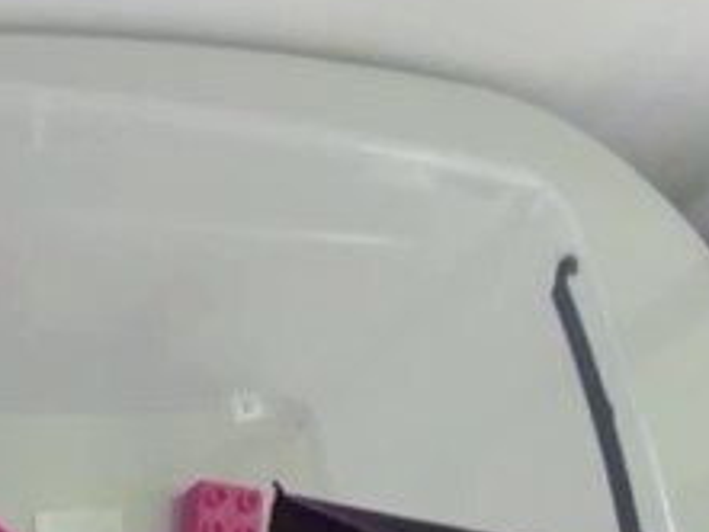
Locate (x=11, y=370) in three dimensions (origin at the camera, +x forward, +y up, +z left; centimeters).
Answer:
(27.3, -4.3, 14.0)

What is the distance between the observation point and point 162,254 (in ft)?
0.797

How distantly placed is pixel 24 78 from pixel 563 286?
0.331 metres

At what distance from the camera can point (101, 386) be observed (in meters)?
0.306

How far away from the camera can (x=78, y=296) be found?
24.6 cm

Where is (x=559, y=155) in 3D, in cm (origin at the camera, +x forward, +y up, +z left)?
(72.6, 11.2, -21.7)

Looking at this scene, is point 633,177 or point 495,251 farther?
point 633,177

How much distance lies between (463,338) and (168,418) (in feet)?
0.486

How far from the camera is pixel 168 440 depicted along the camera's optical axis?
1.107 ft

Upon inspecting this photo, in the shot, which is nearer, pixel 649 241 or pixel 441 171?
pixel 441 171

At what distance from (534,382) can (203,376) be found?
0.150 meters

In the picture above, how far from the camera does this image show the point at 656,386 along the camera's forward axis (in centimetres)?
62.3

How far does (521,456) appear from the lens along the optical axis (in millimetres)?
301

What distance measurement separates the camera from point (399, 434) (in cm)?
36.6

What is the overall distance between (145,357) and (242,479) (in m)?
0.093

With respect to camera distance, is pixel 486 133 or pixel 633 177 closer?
pixel 486 133

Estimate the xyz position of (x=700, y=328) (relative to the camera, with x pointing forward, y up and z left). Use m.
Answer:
(0.739, -0.057, -0.391)

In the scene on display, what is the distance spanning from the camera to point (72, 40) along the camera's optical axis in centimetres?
44.5

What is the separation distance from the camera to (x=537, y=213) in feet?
0.972

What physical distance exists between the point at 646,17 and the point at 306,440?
0.612m

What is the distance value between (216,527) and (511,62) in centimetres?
56.1

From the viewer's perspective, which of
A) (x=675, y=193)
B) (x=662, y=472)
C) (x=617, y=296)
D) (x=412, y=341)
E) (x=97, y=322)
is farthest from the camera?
(x=675, y=193)

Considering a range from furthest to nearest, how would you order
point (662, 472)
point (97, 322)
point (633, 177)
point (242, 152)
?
point (633, 177) > point (662, 472) > point (97, 322) > point (242, 152)
